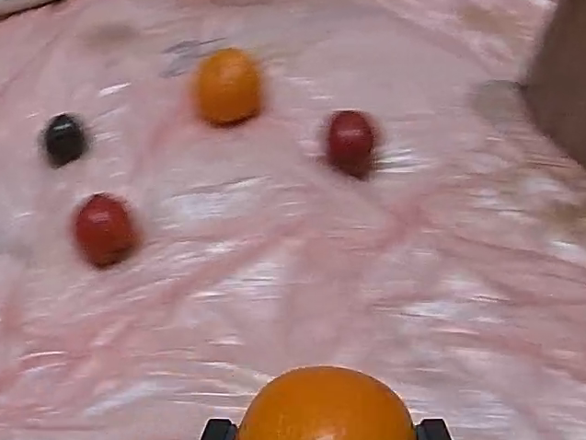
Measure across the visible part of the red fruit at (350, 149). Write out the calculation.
Physical span ≈ 3.3 cm
Opposite edges: (348, 174), (354, 111)
Span in pixels = √((354 − 348)² + (174 − 111)²) = 63 px
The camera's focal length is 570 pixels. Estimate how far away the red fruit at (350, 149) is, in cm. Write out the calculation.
Distance from the camera = focal length × physical span ÷ span in pixels = 570 × 3.3 ÷ 63 = 29.9 cm
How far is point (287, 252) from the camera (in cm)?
25.4
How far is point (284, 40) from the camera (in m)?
0.35
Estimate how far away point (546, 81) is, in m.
0.32
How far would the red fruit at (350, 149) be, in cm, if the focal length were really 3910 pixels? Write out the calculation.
Distance from the camera = focal length × physical span ÷ span in pixels = 3910 × 3.3 ÷ 63 = 204.8 cm
